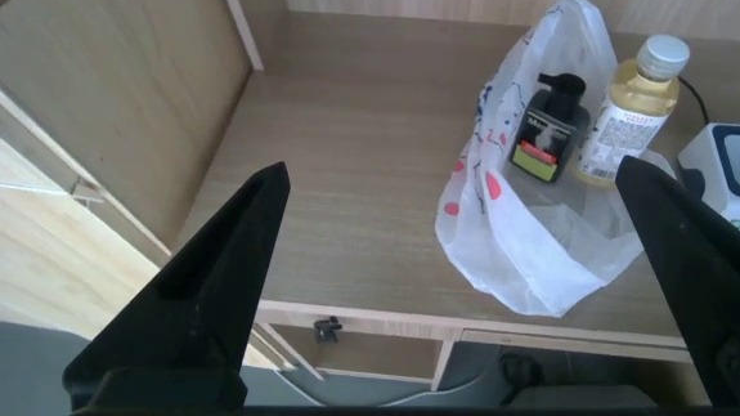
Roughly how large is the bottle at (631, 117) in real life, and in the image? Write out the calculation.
Actual size ≈ 17.3 cm
Opposite edges: (599, 185), (670, 36)
Apparent size = sqrt((670 - 599)^2 + (185 - 36)^2) = 165 px
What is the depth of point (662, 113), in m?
0.399
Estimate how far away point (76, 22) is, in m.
0.337
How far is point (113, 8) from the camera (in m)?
0.369
